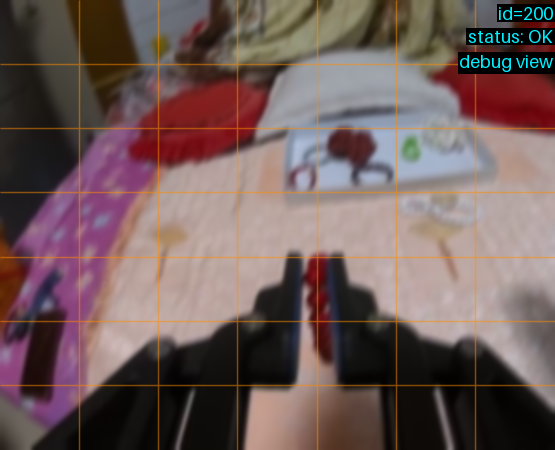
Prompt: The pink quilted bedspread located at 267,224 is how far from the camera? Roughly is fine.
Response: 0.44 metres

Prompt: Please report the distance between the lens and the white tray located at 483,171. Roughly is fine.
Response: 0.38 metres

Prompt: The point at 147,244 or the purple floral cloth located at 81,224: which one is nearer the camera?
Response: the point at 147,244

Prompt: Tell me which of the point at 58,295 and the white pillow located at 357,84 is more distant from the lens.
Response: the white pillow located at 357,84

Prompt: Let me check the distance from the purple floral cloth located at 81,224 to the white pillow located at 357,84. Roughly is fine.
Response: 0.64 metres

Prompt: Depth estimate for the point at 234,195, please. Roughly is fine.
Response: 0.51 metres

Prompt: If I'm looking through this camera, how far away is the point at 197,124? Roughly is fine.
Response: 0.60 metres

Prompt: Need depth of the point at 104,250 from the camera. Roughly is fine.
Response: 0.48 metres

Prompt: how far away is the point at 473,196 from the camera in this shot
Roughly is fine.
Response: 0.38 metres

